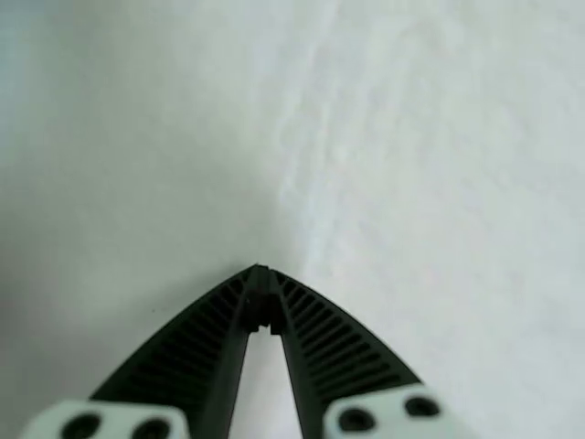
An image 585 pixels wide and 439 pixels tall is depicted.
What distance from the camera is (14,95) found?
132 mm

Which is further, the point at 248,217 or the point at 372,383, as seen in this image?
the point at 248,217

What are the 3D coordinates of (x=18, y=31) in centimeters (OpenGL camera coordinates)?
(-8.7, 5.9, -13.0)

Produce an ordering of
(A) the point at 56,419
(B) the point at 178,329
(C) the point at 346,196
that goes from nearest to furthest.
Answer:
(A) the point at 56,419 → (B) the point at 178,329 → (C) the point at 346,196

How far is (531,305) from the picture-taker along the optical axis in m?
0.126

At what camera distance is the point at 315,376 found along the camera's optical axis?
3.33 inches

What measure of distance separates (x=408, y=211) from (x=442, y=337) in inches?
1.62

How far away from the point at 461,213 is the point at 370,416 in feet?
0.240

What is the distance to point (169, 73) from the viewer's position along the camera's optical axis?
127 millimetres

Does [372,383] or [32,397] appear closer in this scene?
[372,383]

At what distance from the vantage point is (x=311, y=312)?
0.106 meters

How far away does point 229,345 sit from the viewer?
0.095 metres

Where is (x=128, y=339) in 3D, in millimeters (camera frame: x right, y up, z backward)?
(-55, -40, -138)

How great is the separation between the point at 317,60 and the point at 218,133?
1.45 inches

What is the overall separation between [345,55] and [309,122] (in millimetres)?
22

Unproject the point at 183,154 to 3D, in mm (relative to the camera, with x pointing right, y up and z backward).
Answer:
(-34, 20, -129)

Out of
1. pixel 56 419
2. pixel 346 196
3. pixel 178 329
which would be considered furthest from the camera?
pixel 346 196

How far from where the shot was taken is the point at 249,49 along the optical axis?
0.408 feet

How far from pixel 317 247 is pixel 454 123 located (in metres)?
0.055

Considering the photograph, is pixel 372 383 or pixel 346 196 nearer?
pixel 372 383

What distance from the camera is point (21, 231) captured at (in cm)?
13.7

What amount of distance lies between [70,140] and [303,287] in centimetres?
8.8

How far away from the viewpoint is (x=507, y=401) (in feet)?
0.425
